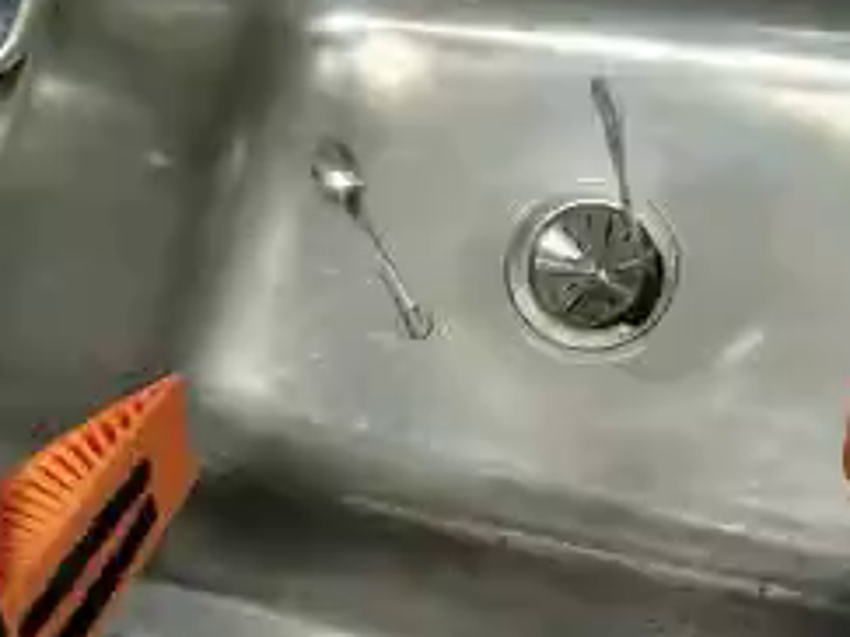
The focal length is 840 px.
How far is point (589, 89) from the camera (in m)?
0.587
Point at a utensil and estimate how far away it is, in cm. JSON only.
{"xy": [334, 169], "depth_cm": 58.5}
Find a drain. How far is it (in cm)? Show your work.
Location: (592, 274)
Edge pixels: (512, 249), (665, 300)
Span in pixels = √((665 - 512)² + (300 - 249)²) = 161 px
True span ≈ 10.7 cm
Depth = focal length · true span / span in pixels = 840 · 10.7 / 161 = 55.8 cm
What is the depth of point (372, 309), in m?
0.568
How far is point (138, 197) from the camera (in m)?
0.490
